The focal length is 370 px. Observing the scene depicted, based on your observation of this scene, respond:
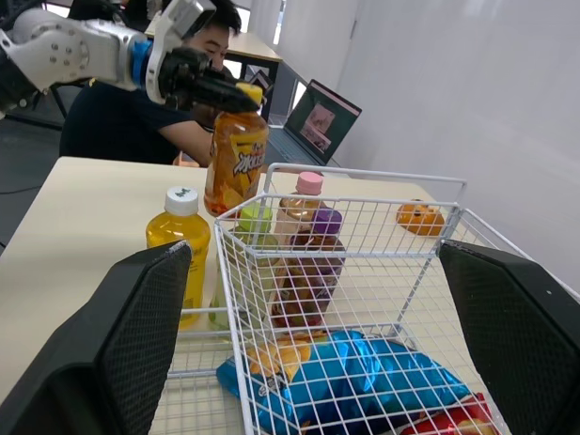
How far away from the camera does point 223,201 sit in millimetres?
409

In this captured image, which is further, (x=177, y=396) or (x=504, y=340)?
(x=177, y=396)

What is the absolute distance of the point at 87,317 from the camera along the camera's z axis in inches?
2.41

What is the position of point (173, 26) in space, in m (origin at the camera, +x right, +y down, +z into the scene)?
(-0.108, -0.177, 0.337)

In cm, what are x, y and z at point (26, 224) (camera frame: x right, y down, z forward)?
(-35.2, 0.9, 48.5)

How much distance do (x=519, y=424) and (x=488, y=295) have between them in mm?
25

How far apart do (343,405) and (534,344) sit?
226 mm

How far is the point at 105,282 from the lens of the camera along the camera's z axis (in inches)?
2.73

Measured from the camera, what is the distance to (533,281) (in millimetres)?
70

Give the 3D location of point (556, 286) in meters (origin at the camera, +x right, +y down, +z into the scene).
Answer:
(0.050, 0.013, 0.069)

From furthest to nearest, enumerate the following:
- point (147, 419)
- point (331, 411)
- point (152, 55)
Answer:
point (152, 55) > point (331, 411) > point (147, 419)

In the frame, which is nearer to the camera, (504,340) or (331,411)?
(504,340)

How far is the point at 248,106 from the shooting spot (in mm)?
370

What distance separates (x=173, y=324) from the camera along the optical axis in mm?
86

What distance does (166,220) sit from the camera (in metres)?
0.341

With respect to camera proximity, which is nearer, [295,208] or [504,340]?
[504,340]

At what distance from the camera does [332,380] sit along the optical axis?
264mm

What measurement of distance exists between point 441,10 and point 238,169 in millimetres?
911

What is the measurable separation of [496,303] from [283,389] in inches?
8.14

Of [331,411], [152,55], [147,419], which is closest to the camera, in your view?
[147,419]

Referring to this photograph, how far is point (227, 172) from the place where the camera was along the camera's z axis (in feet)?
1.292

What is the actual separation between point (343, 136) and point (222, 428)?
0.975 meters
